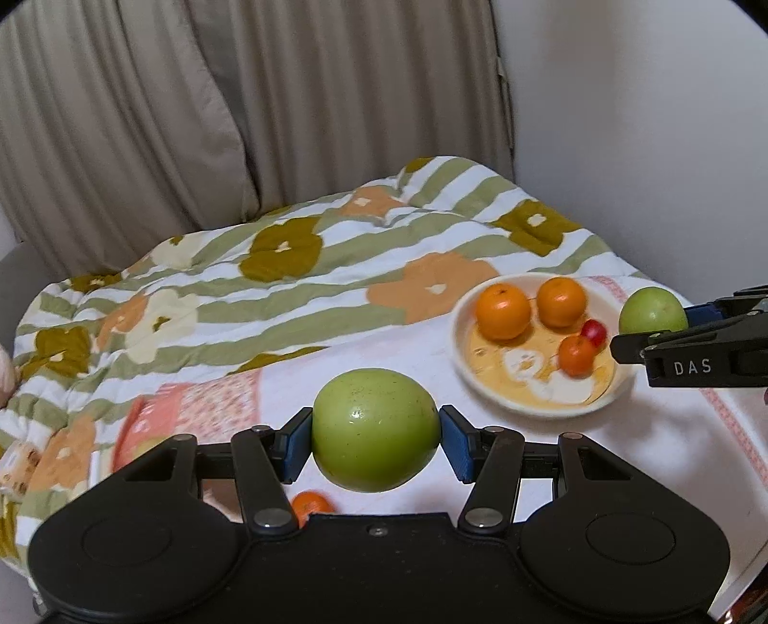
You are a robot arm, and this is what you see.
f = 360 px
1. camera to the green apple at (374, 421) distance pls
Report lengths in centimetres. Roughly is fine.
Its depth is about 12 centimetres.
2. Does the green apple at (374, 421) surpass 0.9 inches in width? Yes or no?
Yes
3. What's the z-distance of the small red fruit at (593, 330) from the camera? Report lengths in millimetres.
Around 317 millimetres.
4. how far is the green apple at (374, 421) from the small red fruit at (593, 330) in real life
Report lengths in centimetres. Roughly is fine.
30 centimetres
